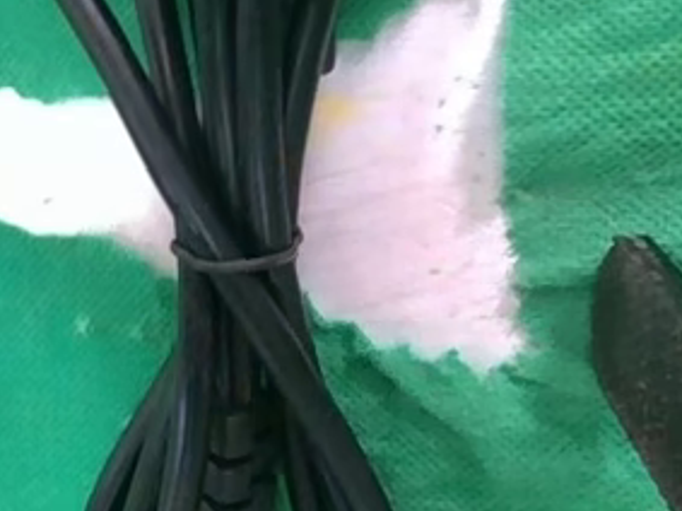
So which is further, the spot at pixel column 562, row 119 or the spot at pixel column 63, row 331? I'd go with the spot at pixel column 63, row 331.
the camera and the spot at pixel column 548, row 136 less than 5.5 cm apart? no
camera to the spot at pixel column 516, row 495 distance pls Roughly 15.1 cm from the viewpoint.
Under 16 cm from the camera, the spot at pixel column 678, row 377? yes
